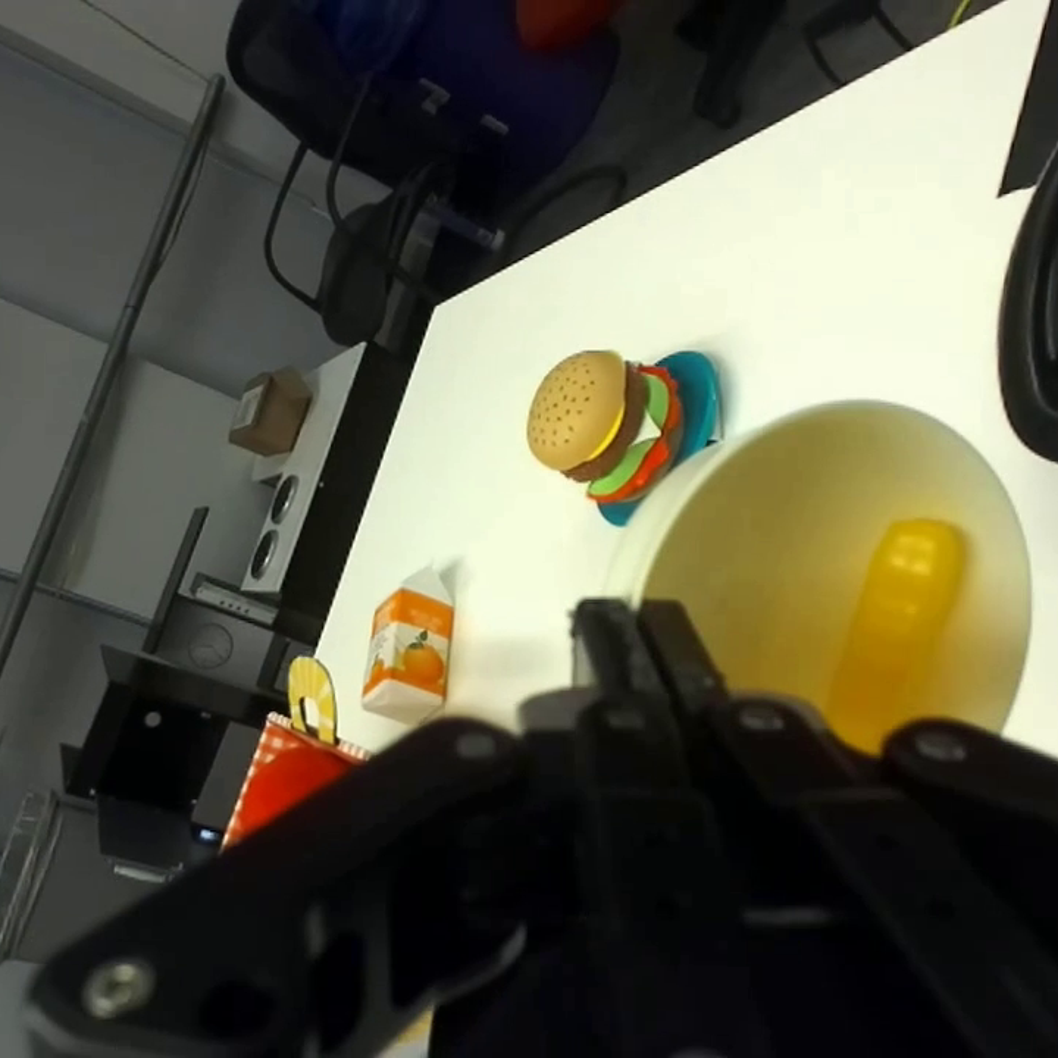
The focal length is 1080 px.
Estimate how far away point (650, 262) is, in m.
0.66
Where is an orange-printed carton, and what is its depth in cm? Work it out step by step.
Pixel: (412, 629)
Opposite edges: (400, 720), (421, 570)
Apparent span = √((421 − 400)² + (720 − 570)²) = 151 px
Actual span ≈ 10.1 cm
Distance from the camera = focal length × actual span / apparent span = 1080 × 10.1 / 151 = 72.2 cm
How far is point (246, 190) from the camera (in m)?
2.99
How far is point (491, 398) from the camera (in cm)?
79.6
